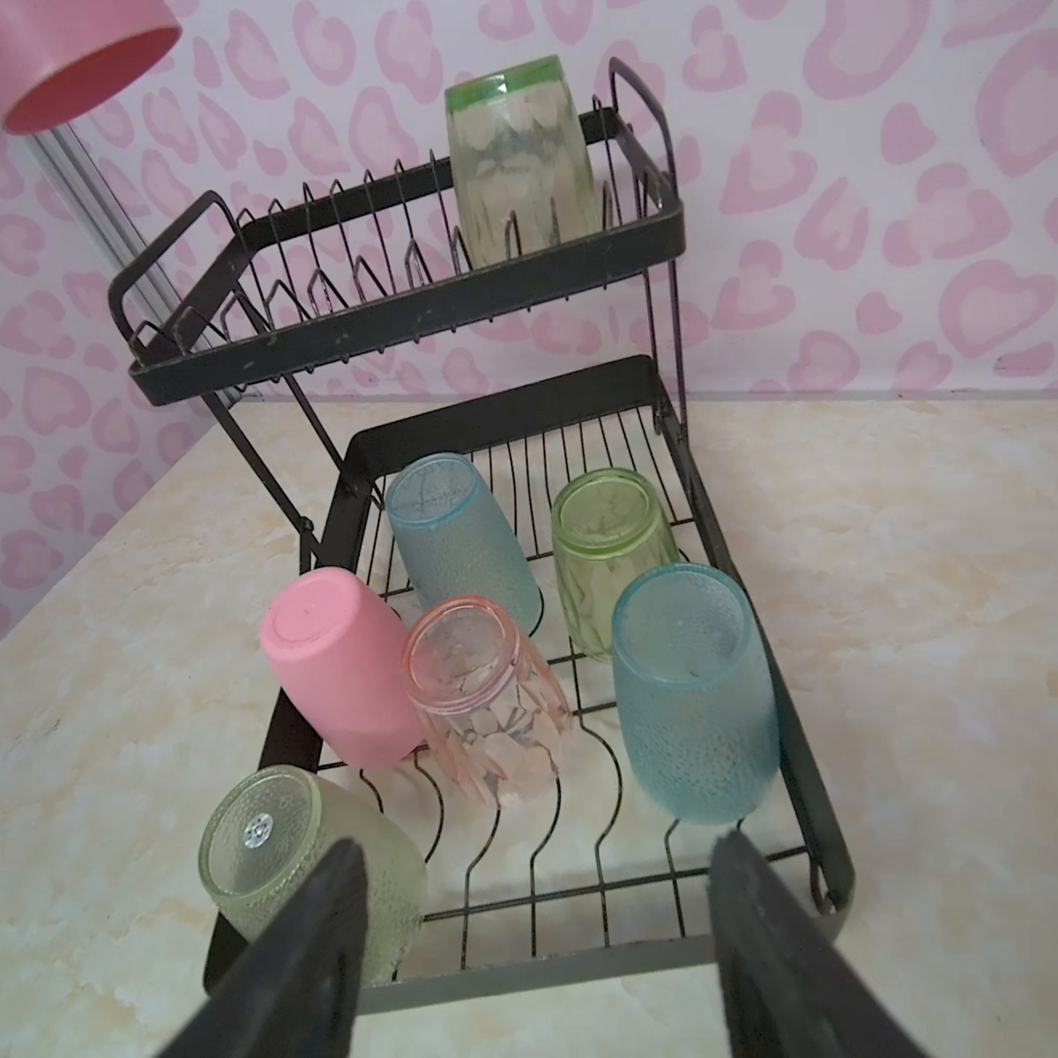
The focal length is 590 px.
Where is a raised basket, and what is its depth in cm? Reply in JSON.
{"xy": [643, 230], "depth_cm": 24.9}
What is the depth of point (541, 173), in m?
0.30
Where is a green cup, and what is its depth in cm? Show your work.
Pixel: (519, 166)
Edges: (453, 180), (584, 141)
Apparent size = sqrt((584 - 453)**2 + (180 - 141)**2) = 137 px
Actual size ~ 7.0 cm
Depth = focal length * actual size / apparent size = 590 * 7.0 / 137 = 30.1 cm
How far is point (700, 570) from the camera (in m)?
0.26
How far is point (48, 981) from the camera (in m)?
0.36
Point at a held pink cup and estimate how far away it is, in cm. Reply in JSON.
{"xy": [74, 55], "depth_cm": 20.4}
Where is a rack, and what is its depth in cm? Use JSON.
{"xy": [405, 316], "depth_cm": 26.6}
